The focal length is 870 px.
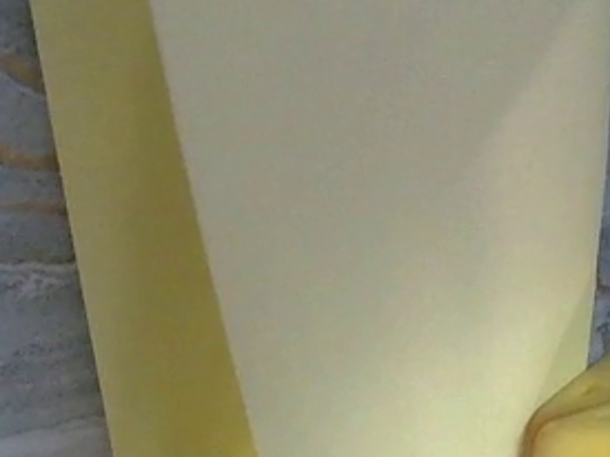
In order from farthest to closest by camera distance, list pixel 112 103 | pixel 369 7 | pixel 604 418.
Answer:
pixel 604 418 → pixel 369 7 → pixel 112 103

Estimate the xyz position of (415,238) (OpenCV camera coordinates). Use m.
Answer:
(0.014, 0.001, 0.109)

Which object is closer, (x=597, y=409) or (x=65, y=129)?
(x=65, y=129)

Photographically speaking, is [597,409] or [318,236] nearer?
[318,236]

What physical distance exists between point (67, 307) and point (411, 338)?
46 millimetres

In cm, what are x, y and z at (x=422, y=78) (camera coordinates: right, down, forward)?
(1.4, -1.8, 10.5)

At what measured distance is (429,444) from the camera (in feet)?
0.38

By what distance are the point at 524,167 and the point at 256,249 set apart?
5.7 centimetres

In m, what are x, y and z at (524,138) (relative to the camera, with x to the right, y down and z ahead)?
(0.032, -0.013, 0.126)

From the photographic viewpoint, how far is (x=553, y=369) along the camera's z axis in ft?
0.48

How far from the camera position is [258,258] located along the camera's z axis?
0.282 feet

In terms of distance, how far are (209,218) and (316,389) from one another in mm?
26

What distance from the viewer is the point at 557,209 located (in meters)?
0.14

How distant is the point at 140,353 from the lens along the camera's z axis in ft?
0.27

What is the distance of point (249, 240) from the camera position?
0.279ft

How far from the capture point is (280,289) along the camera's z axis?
89 millimetres

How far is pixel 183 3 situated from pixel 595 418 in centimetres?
9.4

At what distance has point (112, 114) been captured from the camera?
7.5cm

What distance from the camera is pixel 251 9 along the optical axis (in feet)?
0.27

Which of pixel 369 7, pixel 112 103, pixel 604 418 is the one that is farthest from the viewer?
pixel 604 418

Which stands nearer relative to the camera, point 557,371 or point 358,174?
point 358,174

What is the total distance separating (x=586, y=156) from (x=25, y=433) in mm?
101
